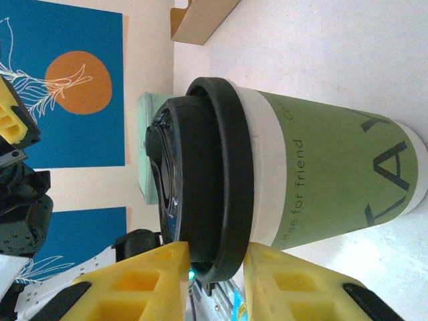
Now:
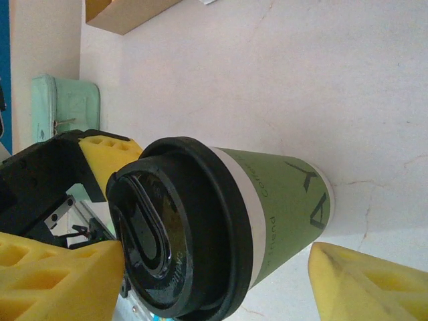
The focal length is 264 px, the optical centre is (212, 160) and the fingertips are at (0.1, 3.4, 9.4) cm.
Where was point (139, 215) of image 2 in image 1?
[164, 163]
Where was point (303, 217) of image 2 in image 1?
[359, 158]
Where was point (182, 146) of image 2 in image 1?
[202, 84]
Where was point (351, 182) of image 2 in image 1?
out of view
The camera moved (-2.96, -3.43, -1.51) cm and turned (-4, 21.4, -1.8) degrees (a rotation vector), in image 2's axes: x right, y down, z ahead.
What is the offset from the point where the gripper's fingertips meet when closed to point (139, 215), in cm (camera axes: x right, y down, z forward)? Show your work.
Same point in image 1: (164, 163)
Lens distortion: small
With the camera's turn undone = (164, 163) rotated by (4, -21.4, 1.8) degrees = (49, 140)
Disparity in x = 49 - 139 = -90 px
Pixels from centre = 49 - 212 = -163 px
Depth = (focal length * move right - pixels from centre * move ahead) / disparity = (264 * (-2.96) - (-163) * (-1.51)) / (-90) = (-781.44 - 246.13) / (-90) = -1027.57 / (-90) = 11.4 cm
Right of the camera = (x - centre x) * depth / focal length = (139 - 212) * 11.4 / 264 = -3.2 cm
Down from the camera = (y - centre y) * depth / focal length = (215 - 160) * 11.4 / 264 = 2.4 cm
From the fingertips = (right, down, depth) - fingertips = (-3.2, 2.4, 11.4) - (0.1, 3.4, 9.4) = (-3.3, -1.0, 2.0) cm
Is that point where the fingertips would close? no
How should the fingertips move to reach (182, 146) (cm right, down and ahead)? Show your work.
Same point in image 1: (202, 84)
Lens distortion: small
With the camera's turn undone = (202, 84) rotated by (4, -21.4, 1.8) degrees = (98, 54)
Disparity in y = 54 - 146 = -92 px
Pixels from centre = 54 - 160 = -106 px
Depth = (focal length * move down - pixels from centre * move ahead) / disparity = (264 * (-3.43) - (-106) * (-1.51)) / (-92) = (-905.52 - 160.06) / (-92) = -1065.58 / (-92) = 11.6 cm
Right of the camera = (x - centre x) * depth / focal length = (182 - 212) * 11.6 / 264 = -1.3 cm
Down from the camera = (y - centre y) * depth / focal length = (146 - 160) * 11.6 / 264 = -0.6 cm
From the fingertips = (right, down, depth) - fingertips = (-1.3, -0.6, 11.6) - (0.1, 3.4, 9.4) = (-1.4, -4.0, 2.2) cm
Is that point where the fingertips would close? no
